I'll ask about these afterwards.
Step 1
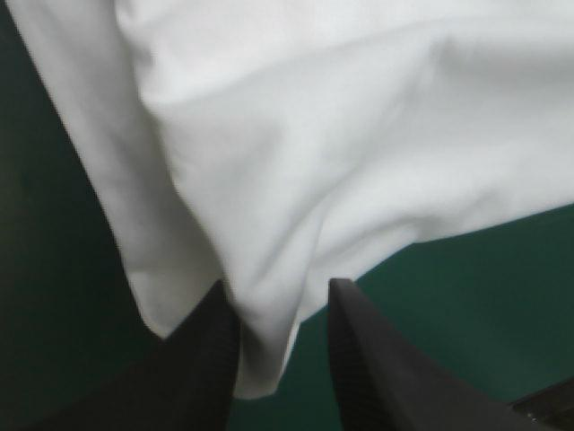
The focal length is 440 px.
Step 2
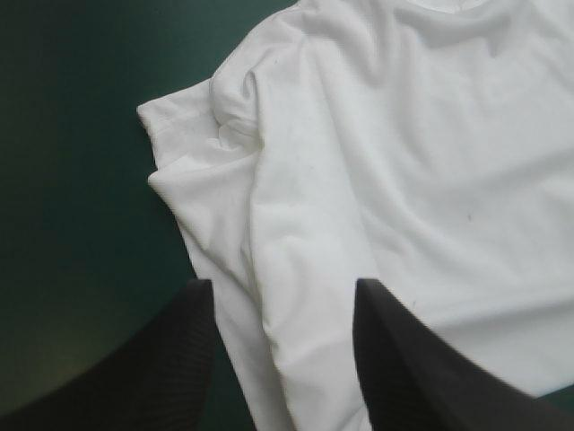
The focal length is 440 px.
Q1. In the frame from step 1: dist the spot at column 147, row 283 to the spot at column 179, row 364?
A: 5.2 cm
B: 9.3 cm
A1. B

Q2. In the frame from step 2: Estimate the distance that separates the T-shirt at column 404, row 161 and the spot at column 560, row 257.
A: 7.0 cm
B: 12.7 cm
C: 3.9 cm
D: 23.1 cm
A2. B

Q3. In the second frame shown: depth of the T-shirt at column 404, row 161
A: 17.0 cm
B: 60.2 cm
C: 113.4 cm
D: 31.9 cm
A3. D

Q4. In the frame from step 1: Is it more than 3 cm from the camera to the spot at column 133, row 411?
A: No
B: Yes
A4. B

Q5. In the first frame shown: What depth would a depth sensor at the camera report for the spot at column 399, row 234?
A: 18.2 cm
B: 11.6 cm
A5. A

